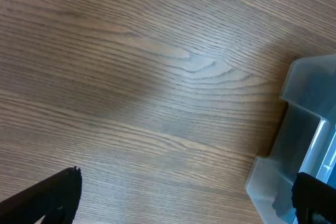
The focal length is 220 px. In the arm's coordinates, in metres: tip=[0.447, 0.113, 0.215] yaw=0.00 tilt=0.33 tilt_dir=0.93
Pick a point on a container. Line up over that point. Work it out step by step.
Container: pixel (307, 123)
Going straight down, the gripper lands at: (154, 96)
Gap right in the image ≈ 0.196 m
Gap up in the image ≈ -0.029 m
Image right, in the arm's axes = (cos(yaw), sin(yaw)) = (cos(0.00), sin(0.00)) = (1.000, 0.000)
Image up, in the arm's axes = (-sin(yaw), cos(yaw)) = (0.000, 1.000)
Move = gap right * image right + gap up * image up = 0.196 * (1.000, 0.000) + (-0.029) * (0.000, 1.000) = (0.196, -0.029) m
Goal = tip + move = (0.447, 0.113) + (0.196, -0.029) = (0.643, 0.084) m
Length of the move = sqrt(0.196^2 + (-0.029)^2) = 0.198 m
Lined up before moving (within 0.02 m)? 0.198 >= 0.02, so no
